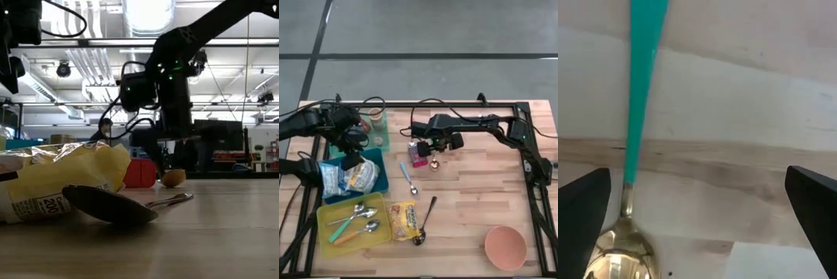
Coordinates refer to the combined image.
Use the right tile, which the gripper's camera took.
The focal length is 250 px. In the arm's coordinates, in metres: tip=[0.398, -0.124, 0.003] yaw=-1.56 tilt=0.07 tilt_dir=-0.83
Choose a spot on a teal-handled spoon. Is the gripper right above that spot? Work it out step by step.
Teal-handled spoon: pixel (636, 116)
Spot straight below the gripper: (701, 170)
Error right in the image: about -0.029 m
Error up in the image: about 0.026 m
Image right, in the arm's axes = (cos(yaw), sin(yaw)) = (cos(-1.56), sin(-1.56)) = (0.011, -1.000)
Image up, in the arm's axes = (-sin(yaw), cos(yaw)) = (1.000, 0.011)
Move = error right * image right + error up * image up = -0.029 * (0.011, -1.000) + 0.026 * (1.000, 0.011) = (0.026, 0.029) m
New position = tip + move = (0.398, -0.124) + (0.026, 0.029) = (0.424, -0.095) m
Length of the move = sqrt(0.026^2 + 0.029^2) = 0.039 m
Lined up (within 0.02 m)? 0.039 >= 0.02, so no
